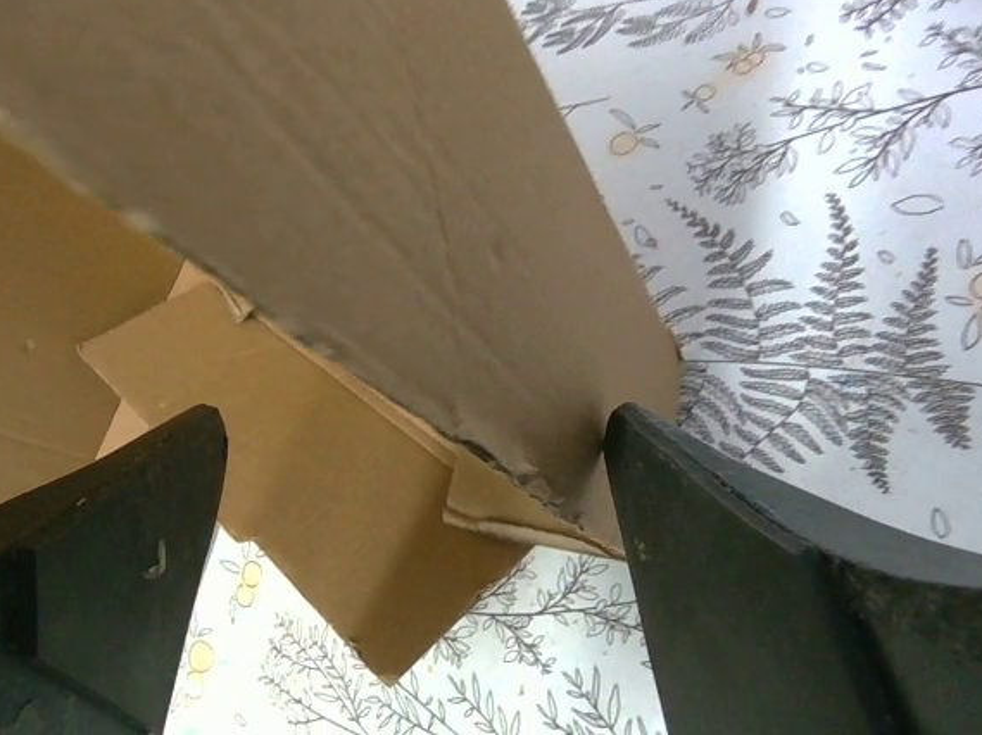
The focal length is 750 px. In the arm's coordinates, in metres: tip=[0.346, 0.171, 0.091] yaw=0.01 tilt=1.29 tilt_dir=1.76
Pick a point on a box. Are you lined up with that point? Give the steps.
Box: pixel (256, 71)
Where the gripper would land if it went straight down: (571, 479)
Error right in the image: about 0.029 m, ignoring height (the point only appears left of the landing spot because of the viewpoint)
Error up in the image: about 0.019 m
Image right, in the arm's axes = (cos(yaw), sin(yaw)) = (cos(0.01), sin(0.01)) = (1.000, 0.010)
Image up, in the arm's axes = (-sin(yaw), cos(yaw)) = (-0.010, 1.000)
Move = error right * image right + error up * image up = 0.029 * (1.000, 0.010) + 0.019 * (-0.010, 1.000) = (0.029, 0.019) m
Target = tip + move = (0.346, 0.171) + (0.029, 0.019) = (0.375, 0.190) m
Distance to move = sqrt(0.029^2 + 0.019^2) = 0.035 m
Lined up (within 0.02 m)? 0.035 >= 0.02, so no
